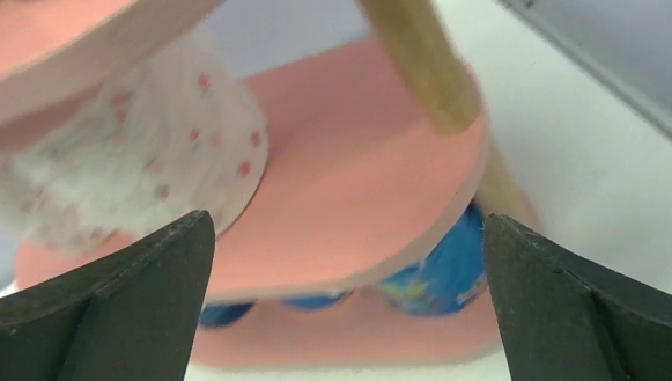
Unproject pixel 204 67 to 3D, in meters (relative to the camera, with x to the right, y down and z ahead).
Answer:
(-0.075, -0.070, 0.287)

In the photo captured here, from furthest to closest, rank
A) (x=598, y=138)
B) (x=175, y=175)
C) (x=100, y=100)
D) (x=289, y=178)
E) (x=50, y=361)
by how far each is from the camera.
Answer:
(x=598, y=138) → (x=289, y=178) → (x=175, y=175) → (x=100, y=100) → (x=50, y=361)

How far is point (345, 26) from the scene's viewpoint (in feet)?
2.156

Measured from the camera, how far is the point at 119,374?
3.67 inches

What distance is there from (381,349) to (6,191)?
0.948 ft

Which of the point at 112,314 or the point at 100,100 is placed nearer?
the point at 112,314

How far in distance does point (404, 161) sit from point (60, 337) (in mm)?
218

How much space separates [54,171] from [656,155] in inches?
17.12

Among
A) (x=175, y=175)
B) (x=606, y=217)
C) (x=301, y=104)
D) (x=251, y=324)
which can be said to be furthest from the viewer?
(x=251, y=324)

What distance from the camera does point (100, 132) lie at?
0.246 meters

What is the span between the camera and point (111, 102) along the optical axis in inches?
9.48

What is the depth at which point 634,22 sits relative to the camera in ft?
1.376

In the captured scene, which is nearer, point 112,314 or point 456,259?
point 112,314

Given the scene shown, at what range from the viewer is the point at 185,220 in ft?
0.435

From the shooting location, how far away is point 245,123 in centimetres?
31.6

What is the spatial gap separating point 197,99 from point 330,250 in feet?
0.364

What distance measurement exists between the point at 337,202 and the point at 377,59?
0.107 m

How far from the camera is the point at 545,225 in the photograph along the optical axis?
1.383 ft

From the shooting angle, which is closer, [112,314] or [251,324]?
[112,314]

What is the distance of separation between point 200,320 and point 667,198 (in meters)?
0.423

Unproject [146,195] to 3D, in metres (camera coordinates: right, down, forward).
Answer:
(-0.102, 0.002, 0.277)

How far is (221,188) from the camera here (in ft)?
0.986

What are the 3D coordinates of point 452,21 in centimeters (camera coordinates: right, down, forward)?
(14.6, -21.1, 60.9)
